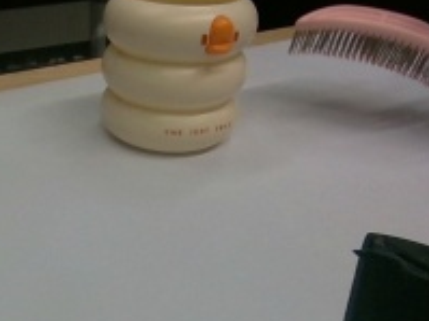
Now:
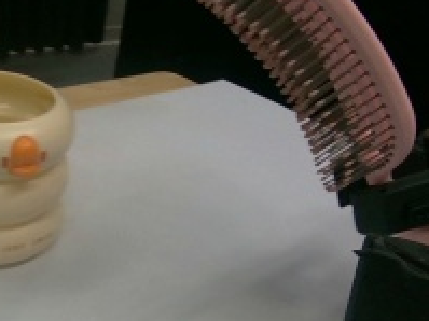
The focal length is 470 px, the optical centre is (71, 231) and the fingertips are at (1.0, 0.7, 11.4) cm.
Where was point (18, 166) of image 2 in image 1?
[215, 44]
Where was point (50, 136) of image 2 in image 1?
[242, 19]
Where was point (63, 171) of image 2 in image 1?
[243, 66]
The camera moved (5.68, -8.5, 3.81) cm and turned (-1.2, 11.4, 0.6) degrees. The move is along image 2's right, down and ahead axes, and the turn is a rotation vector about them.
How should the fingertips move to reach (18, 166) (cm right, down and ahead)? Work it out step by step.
Match in image 1: (215, 44)
Lens distortion: small
With the camera's turn undone = (215, 44) rotated by (1.2, -11.4, -0.6) degrees = (116, 39)
Shift in y = 39 - 166 = -127 px
Pixels from centre = 39 - 231 = -192 px
Depth = (focal length * move down - pixels from centre * move ahead) / shift = (470 * (-8.5) - (-192) * 3.81) / (-127) = (-3995 - (-731.52)) / (-127) = -3263.48 / (-127) = 25.7 cm
Right of the camera = (x - centre x) * depth / focal length = (18 - 71) * 25.7 / 470 = -2.9 cm
Down from the camera = (y - centre y) * depth / focal length = (166 - 231) * 25.7 / 470 = -3.6 cm
Offset = (right, down, depth) - fingertips = (-2.9, -3.6, 25.7) - (1.0, 0.7, 11.4) = (-3.9, -4.3, 14.3) cm
Between the fingers? no
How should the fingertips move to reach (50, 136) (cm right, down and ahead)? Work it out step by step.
Match in image 1: (242, 19)
Lens distortion: small
With the camera's turn undone = (242, 19) rotated by (1.2, -11.4, -0.6) degrees = (141, 17)
Shift in y = 17 - 136 = -119 px
Pixels from centre = 17 - 231 = -214 px
Depth = (focal length * move down - pixels from centre * move ahead) / shift = (470 * (-8.5) - (-214) * 3.81) / (-119) = (-3995 - (-815.34)) / (-119) = -3179.66 / (-119) = 26.7 cm
Right of the camera = (x - centre x) * depth / focal length = (50 - 71) * 26.7 / 470 = -1.2 cm
Down from the camera = (y - centre y) * depth / focal length = (136 - 231) * 26.7 / 470 = -5.4 cm
Offset = (right, down, depth) - fingertips = (-1.2, -5.4, 26.7) - (1.0, 0.7, 11.4) = (-2.2, -6.1, 15.3) cm
Between the fingers? no
